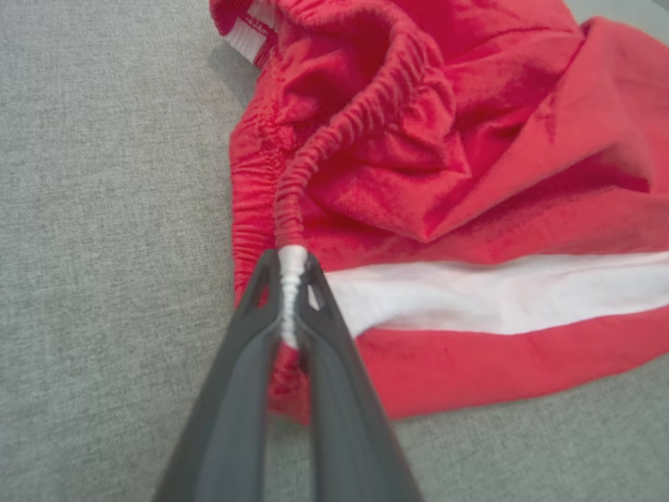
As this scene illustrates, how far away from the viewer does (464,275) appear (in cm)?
14.4

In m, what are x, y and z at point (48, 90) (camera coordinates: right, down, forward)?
(-0.120, -0.068, 0.137)

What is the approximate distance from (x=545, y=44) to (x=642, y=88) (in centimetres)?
7.4

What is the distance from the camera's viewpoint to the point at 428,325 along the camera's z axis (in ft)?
0.440

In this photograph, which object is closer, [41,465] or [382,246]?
[41,465]

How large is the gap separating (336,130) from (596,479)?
0.491 feet

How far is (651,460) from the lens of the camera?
0.500ft

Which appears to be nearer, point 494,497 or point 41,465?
point 41,465

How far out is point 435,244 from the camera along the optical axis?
137 mm

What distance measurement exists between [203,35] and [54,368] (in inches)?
6.77

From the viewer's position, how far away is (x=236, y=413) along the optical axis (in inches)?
2.33

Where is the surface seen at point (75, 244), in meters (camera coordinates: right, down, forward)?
(-0.085, -0.002, 0.111)

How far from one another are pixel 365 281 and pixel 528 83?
0.086 meters

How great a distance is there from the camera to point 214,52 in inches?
7.00

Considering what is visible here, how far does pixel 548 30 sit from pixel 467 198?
0.243ft

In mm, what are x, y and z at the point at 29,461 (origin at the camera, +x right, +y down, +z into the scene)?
(-78, 55, 84)

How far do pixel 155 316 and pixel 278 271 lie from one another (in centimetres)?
4.9

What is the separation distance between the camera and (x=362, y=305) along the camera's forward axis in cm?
12.5

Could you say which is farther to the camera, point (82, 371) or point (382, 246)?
point (382, 246)

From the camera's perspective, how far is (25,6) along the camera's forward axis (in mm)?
161

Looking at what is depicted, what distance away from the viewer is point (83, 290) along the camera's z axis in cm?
10.6
